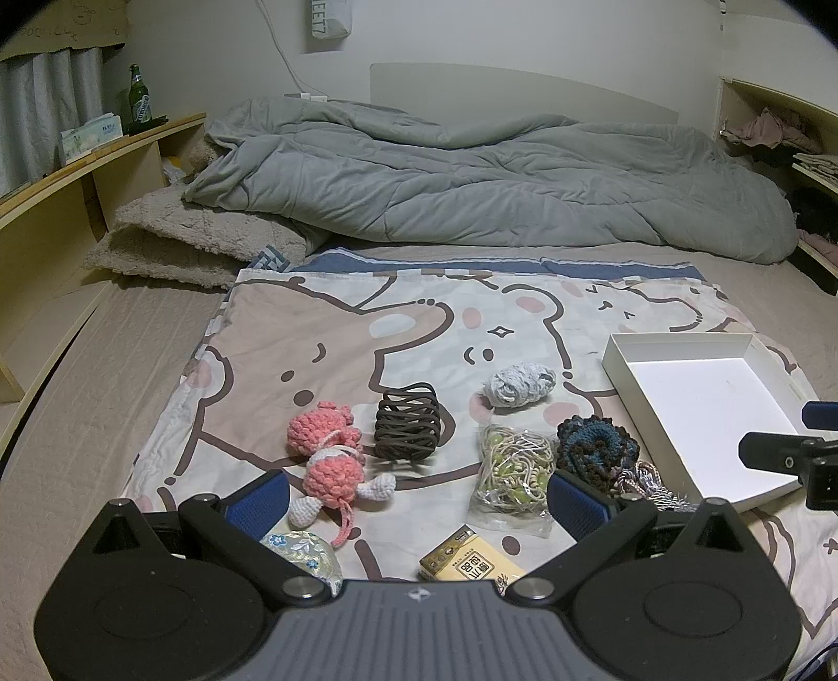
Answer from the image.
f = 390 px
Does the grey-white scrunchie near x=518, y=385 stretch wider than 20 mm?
Yes.
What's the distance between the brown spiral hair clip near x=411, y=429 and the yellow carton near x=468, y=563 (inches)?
~5.5 in.
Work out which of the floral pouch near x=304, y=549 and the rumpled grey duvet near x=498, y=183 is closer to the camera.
The floral pouch.
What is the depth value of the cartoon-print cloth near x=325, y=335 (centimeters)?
~53.6 cm.
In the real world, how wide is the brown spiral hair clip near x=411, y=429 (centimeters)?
~6.4 cm.
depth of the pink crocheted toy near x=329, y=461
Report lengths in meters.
~0.331 m.
